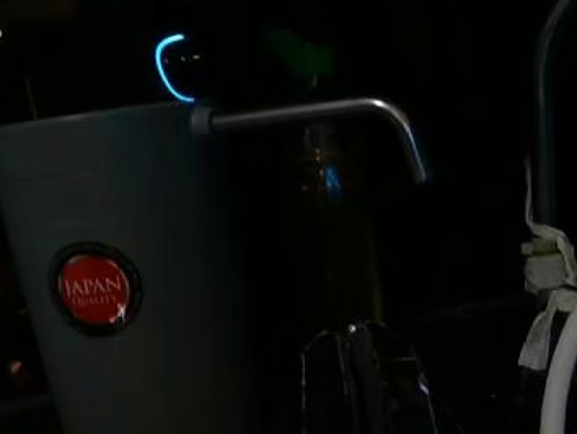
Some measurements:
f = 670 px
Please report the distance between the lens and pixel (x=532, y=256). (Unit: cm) around 46.6 cm
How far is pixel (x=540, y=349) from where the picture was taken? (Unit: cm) around 45.2 cm
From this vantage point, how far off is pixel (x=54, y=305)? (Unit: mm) around 330 mm
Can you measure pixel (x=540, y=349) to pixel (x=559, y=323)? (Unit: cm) around 2.3 cm
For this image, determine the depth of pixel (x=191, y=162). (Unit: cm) around 33.2 cm
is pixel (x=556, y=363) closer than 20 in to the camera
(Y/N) Y
